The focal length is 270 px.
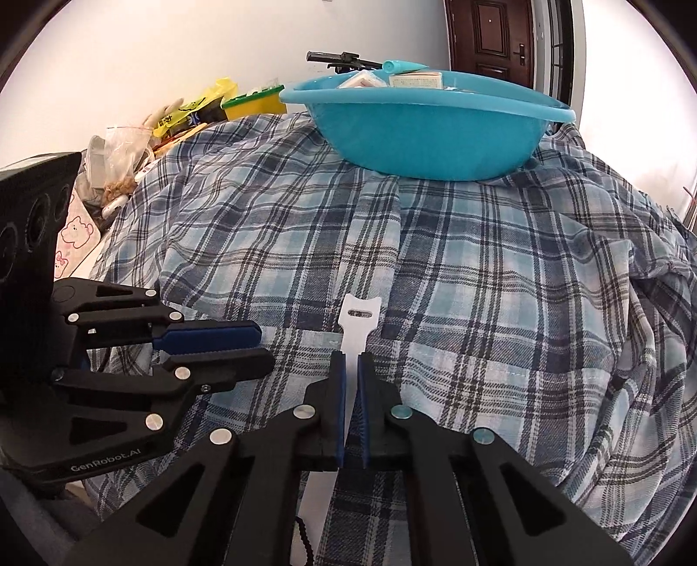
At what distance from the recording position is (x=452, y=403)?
0.363 feet

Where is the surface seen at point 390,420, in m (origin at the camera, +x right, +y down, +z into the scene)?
(0.014, 0.040, 0.076)

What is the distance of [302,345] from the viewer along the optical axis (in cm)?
14.1

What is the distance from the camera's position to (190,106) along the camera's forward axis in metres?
0.467

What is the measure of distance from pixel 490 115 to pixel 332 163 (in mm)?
194

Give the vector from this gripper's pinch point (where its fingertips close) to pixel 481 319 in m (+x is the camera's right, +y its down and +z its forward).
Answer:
(0.074, -0.021, 0.006)

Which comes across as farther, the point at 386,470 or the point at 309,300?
the point at 309,300

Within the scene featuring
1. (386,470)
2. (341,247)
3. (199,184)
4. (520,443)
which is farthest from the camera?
(199,184)

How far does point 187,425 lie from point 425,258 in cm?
17.6

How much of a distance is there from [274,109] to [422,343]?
571 mm

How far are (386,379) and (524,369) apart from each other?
7.3 cm

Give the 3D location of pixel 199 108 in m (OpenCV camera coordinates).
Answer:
(-0.367, -0.455, 0.473)

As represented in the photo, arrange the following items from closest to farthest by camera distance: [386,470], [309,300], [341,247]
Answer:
[386,470]
[309,300]
[341,247]

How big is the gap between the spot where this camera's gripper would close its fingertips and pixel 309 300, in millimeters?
50

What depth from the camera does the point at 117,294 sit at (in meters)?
0.113

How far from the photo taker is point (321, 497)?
0.090 m

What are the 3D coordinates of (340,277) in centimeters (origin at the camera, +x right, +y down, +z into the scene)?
(-0.4, -0.8, 16.4)

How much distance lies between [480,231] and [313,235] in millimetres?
128

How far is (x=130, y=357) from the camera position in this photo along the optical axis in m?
0.148

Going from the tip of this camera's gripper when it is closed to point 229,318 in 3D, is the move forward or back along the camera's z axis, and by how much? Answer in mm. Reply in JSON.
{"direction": "forward", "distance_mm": 26}

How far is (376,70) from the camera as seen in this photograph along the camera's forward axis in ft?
1.092

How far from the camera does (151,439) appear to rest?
0.063 metres

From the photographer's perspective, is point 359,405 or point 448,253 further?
point 448,253

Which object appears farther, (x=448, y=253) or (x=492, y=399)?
(x=448, y=253)

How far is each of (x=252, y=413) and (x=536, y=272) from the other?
194mm

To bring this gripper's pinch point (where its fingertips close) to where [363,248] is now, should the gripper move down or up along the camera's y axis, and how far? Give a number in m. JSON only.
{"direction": "up", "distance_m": 0.064}

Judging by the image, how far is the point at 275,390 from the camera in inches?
4.93
